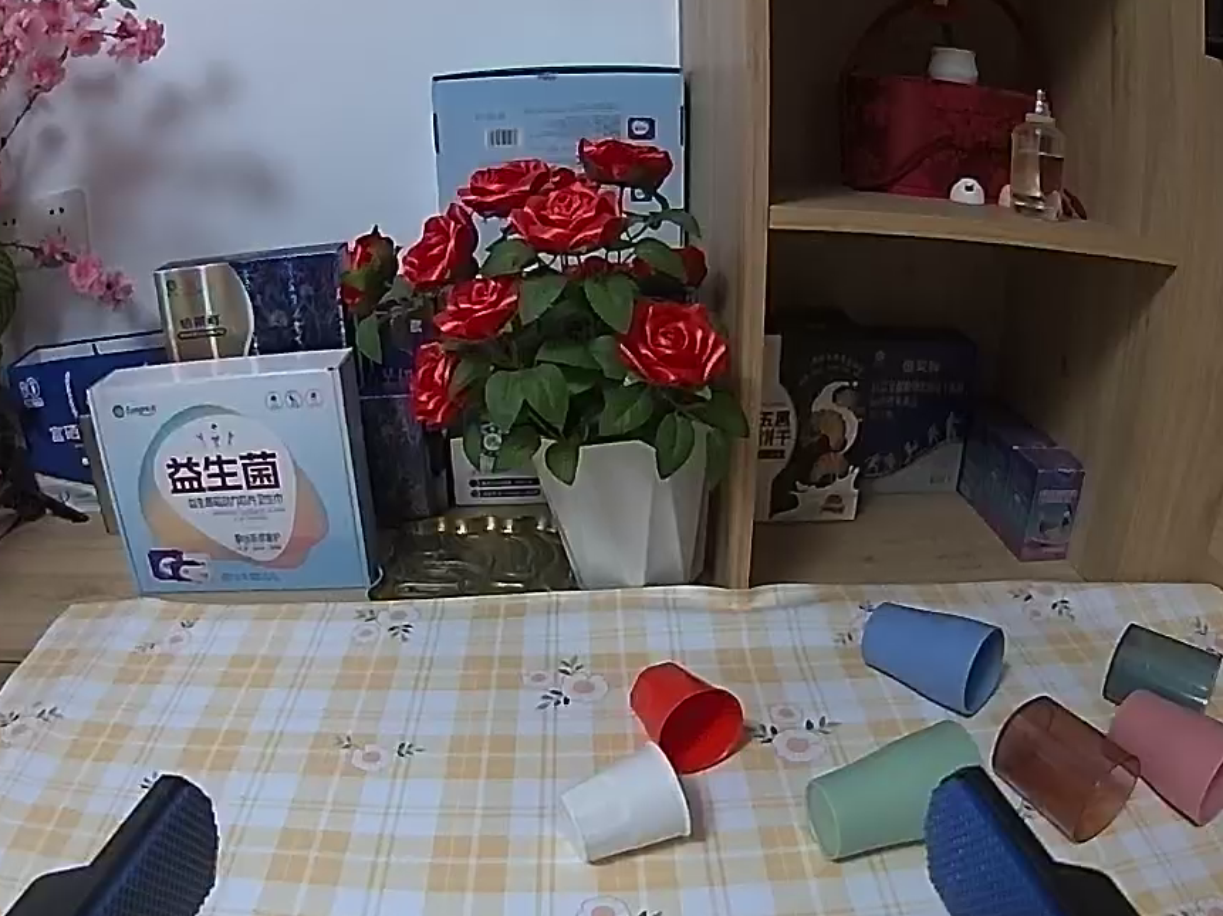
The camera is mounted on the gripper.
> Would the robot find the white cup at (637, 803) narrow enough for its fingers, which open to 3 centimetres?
Nope.
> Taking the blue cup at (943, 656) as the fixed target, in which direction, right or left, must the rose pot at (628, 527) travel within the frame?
Right.
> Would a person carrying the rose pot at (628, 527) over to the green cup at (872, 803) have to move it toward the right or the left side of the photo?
Right.
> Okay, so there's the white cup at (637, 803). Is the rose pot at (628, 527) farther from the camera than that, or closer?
Farther.
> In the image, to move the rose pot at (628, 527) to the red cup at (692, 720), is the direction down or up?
Down.
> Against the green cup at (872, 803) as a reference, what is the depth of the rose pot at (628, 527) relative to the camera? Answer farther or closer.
Farther.
